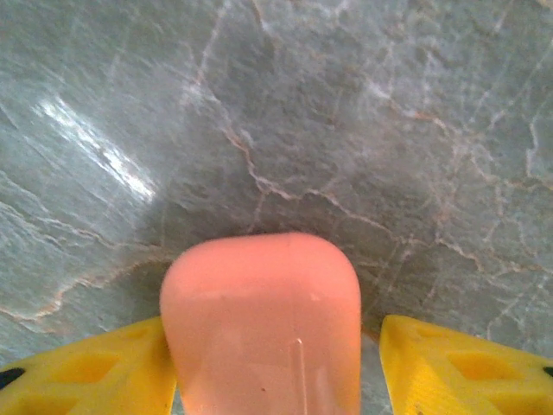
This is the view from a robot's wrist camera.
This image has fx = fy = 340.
Tell me if the coral-pink rounded case at <263, 320> is beyond 0.1 m from the camera.
A. Yes
B. No
B

Tell me if the spot at <279, 372> is beyond 0.1 m from the camera.
A. Yes
B. No
B

Tell me if the spot at <514, 51> is beyond 0.03 m from the camera.
A. No
B. Yes
B

Tell me if the spot at <281, 148> is beyond 0.05 m from the camera.
A. No
B. Yes
B

Tell me if the spot at <176, 308> is beyond 0.2 m from the camera.
A. No
B. Yes
A

Tell me if the spot at <254, 207> is beyond 0.05 m from the camera.
A. No
B. Yes
B

Say the depth of the spot at <364, 175>.
A. 0.120 m
B. 0.078 m
C. 0.185 m
B

